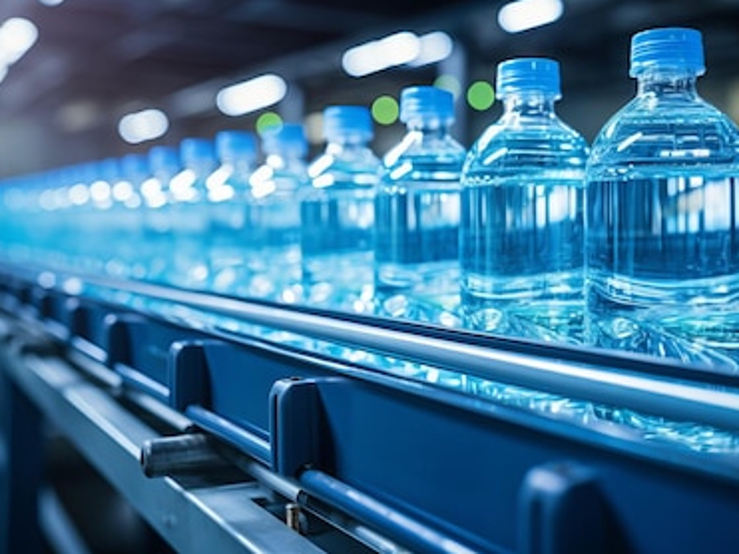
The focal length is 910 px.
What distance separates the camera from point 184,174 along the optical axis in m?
2.33

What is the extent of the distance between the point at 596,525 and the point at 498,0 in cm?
334

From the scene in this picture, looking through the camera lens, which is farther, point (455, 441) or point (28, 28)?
point (28, 28)

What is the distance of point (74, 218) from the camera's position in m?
3.68

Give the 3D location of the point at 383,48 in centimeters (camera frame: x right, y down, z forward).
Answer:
(10, -158, 630)

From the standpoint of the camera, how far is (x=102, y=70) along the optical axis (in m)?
6.33

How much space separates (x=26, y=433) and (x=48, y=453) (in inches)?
91.0

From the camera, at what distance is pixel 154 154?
8.03ft

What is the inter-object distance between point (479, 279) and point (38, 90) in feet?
26.2

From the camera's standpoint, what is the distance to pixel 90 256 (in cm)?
329

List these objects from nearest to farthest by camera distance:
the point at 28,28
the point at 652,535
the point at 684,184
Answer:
the point at 652,535
the point at 684,184
the point at 28,28

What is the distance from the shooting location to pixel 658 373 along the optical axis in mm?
556

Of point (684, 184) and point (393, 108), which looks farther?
point (393, 108)

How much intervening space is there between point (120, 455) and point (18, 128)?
14.0 m

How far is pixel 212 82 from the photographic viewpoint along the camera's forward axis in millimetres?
7172

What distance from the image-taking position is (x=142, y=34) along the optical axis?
487 centimetres

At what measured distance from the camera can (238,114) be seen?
10.1 m

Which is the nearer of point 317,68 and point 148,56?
point 148,56

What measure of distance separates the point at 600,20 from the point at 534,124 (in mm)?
5169

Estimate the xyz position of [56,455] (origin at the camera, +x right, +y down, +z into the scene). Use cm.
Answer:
(-144, 82, 433)

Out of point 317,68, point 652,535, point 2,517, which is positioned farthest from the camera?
point 317,68

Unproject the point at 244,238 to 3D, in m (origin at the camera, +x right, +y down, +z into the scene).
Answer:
(-0.27, -0.08, 1.96)

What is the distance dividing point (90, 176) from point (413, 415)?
3.04 metres
